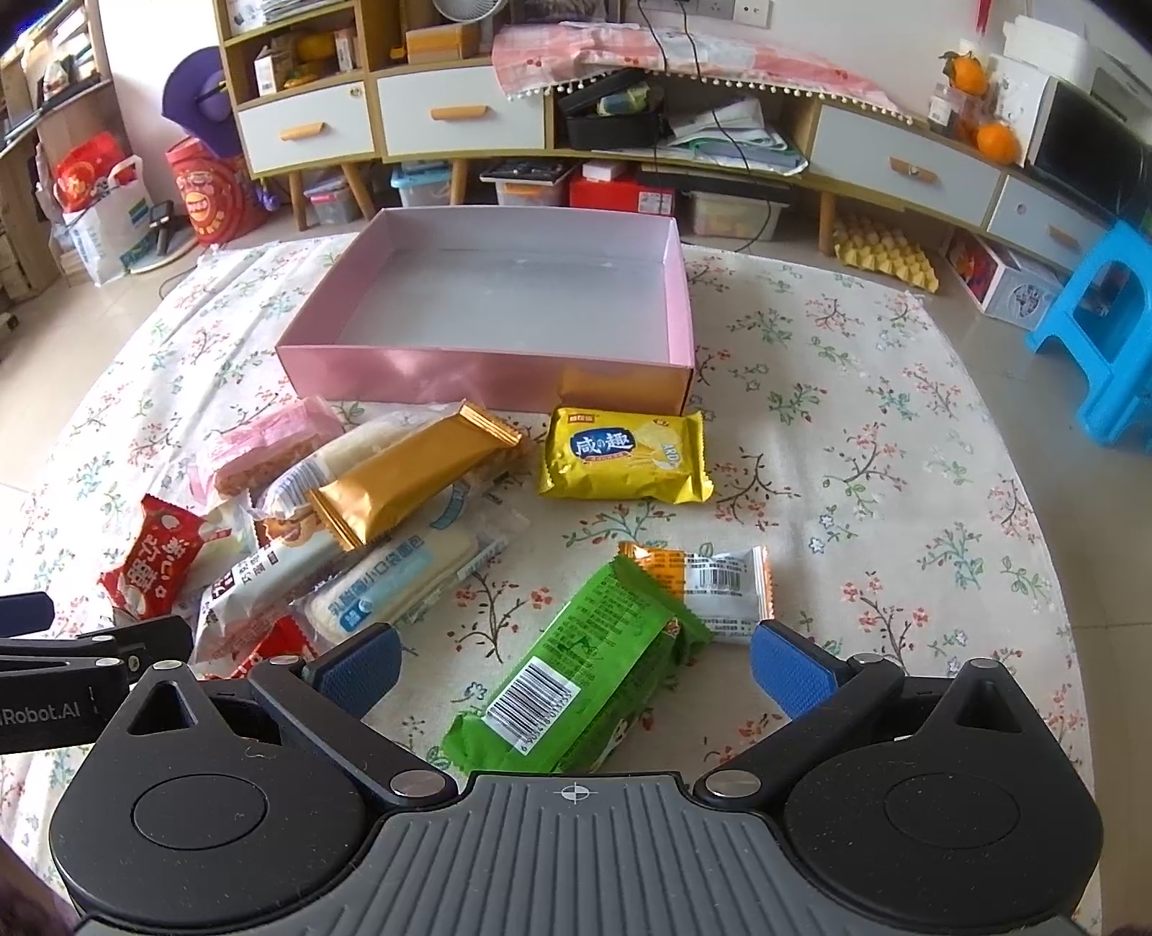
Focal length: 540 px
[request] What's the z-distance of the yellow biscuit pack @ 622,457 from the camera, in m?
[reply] Depth: 0.272 m.
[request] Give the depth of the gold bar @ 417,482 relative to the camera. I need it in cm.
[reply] The camera is 23.7 cm from the gold bar @ 417,482.
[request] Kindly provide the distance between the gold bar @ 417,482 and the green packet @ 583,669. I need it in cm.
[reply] Best guess: 11.3 cm.
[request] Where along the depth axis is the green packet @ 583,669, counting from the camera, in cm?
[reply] The depth is 18.6 cm.
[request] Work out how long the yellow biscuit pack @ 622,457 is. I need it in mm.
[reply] close to 85 mm
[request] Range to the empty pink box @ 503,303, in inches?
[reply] 15.1 in, roughly.
